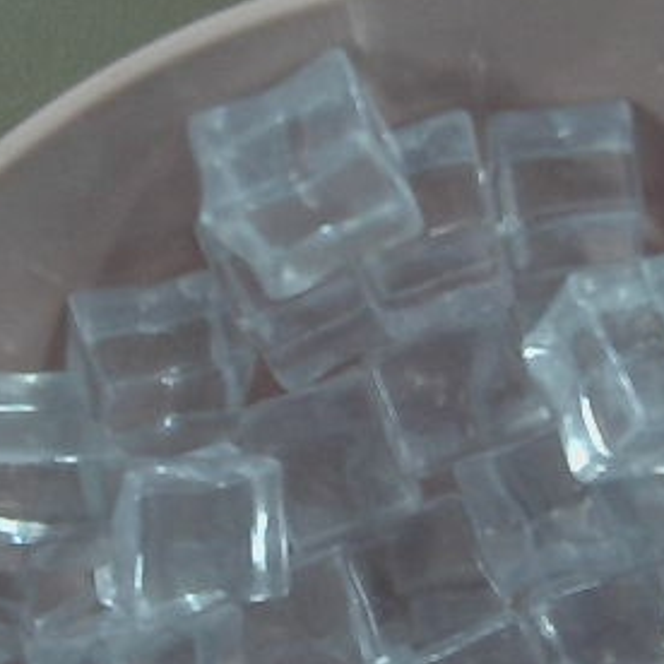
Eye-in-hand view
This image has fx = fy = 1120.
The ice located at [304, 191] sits 15 cm from the camera.
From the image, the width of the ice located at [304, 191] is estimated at 3 cm.
